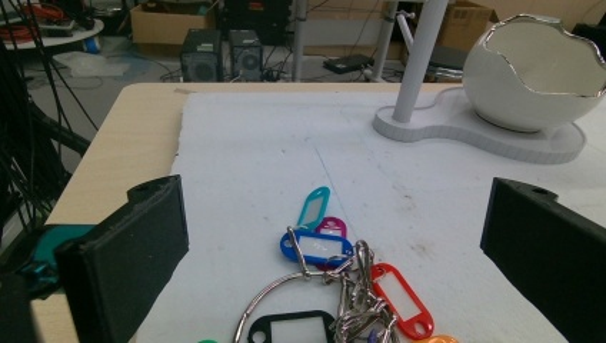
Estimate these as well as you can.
Q: what is distance of the spot at (x=495, y=17) to the camera
(in metres) Format: JSON
A: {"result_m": 2.077}
Q: Compute the depth of the spot at (x=240, y=165) in camera coordinates. (in metres) Format: JSON
A: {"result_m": 0.278}
Q: I want to know how far the spot at (x=378, y=286) is from the camera. (in metres) Format: JSON
A: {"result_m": 0.187}
Q: For this photo, is the spot at (x=93, y=209) or the spot at (x=352, y=45) closer to the camera? Format: JSON
A: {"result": "spot at (x=93, y=209)"}
Q: Let me know the depth of the spot at (x=279, y=182). (in metres) Format: JSON
A: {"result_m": 0.265}
Q: Tell me how far into the scene the spot at (x=405, y=196) sits, measured from the camera. (in metres) Format: JSON
A: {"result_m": 0.264}
Q: What is the Euclidean distance between the spot at (x=93, y=209) and the spot at (x=378, y=286) in metres? Format: JSON
A: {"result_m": 0.226}
Q: How far apart, point to point, are the spot at (x=352, y=45) and the spot at (x=405, y=196) in metres? Format: JSON
A: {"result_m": 2.247}
